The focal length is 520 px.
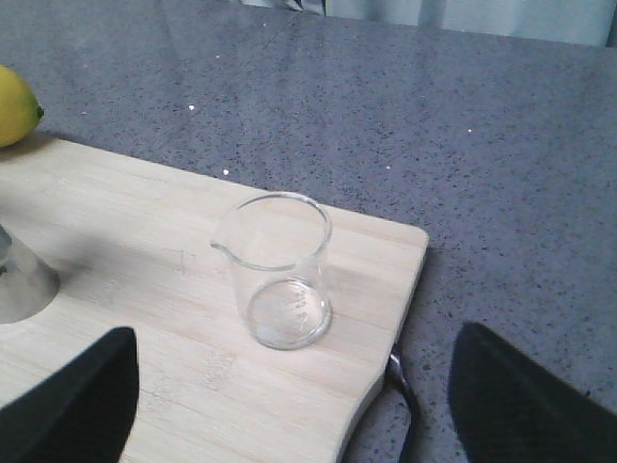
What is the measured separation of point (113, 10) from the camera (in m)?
0.629

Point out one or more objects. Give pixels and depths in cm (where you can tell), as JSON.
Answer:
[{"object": "beaker", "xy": [275, 271]}, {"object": "dark metal handle", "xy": [411, 411], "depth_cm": 23.8}]

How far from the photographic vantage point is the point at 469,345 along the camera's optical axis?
0.107 m

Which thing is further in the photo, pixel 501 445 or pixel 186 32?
pixel 186 32

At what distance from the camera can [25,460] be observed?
2.68 inches

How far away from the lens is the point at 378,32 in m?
0.561

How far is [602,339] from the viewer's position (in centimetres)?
27.2

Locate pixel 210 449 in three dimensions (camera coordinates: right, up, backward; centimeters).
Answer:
(-4.0, -9.0, -21.8)

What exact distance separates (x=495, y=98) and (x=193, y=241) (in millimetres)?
295

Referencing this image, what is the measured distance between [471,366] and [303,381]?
0.472 ft

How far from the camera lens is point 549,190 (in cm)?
35.9

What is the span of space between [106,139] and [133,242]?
15.4cm

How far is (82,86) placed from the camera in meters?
0.490

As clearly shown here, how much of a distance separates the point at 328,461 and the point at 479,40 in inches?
18.28

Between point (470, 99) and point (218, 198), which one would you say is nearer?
point (218, 198)

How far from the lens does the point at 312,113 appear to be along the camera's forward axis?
0.444 metres

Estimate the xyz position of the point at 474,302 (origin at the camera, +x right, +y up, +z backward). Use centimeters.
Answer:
(9.2, -3.9, -29.1)

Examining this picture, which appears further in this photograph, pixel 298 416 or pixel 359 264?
pixel 359 264
